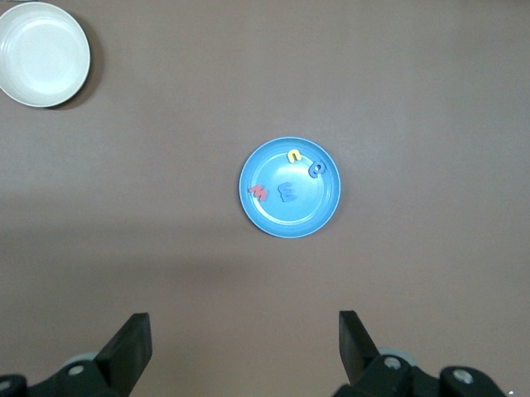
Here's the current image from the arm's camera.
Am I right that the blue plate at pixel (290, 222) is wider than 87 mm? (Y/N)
Y
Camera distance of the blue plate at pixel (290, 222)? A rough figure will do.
Approx. 65 cm
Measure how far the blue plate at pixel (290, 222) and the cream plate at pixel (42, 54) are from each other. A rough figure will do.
Approx. 60 cm
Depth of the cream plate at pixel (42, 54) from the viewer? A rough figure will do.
Approx. 63 cm
